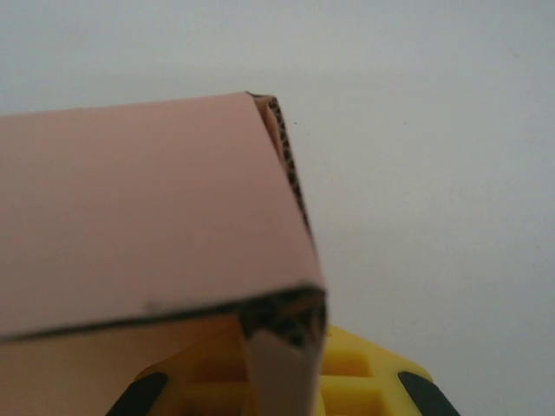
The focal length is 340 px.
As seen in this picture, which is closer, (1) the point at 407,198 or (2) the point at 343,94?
(1) the point at 407,198

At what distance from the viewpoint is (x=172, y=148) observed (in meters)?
0.154

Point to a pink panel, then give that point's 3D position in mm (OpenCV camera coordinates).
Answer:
(147, 217), at (-53, 4, 135)

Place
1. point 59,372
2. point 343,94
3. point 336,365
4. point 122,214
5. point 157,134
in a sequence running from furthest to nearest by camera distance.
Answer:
point 343,94 → point 157,134 → point 122,214 → point 59,372 → point 336,365

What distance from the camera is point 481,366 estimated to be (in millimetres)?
126

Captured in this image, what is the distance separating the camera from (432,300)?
136mm

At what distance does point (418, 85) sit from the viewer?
19.6 centimetres

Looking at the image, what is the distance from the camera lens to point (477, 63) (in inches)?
8.36

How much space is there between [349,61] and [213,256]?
0.141 meters

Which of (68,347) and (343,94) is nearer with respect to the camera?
(68,347)

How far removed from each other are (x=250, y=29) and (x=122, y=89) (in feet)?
0.274

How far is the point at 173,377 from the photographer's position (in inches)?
2.60

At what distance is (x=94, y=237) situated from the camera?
129 millimetres

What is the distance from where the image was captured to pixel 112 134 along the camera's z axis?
15.4 cm

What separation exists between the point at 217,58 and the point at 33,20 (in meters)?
0.100

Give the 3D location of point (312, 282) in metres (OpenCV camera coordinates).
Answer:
(0.013, 0.029, 0.132)

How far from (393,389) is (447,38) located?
233 mm

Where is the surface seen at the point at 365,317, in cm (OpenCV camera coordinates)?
(3.3, 4.2, 13.0)
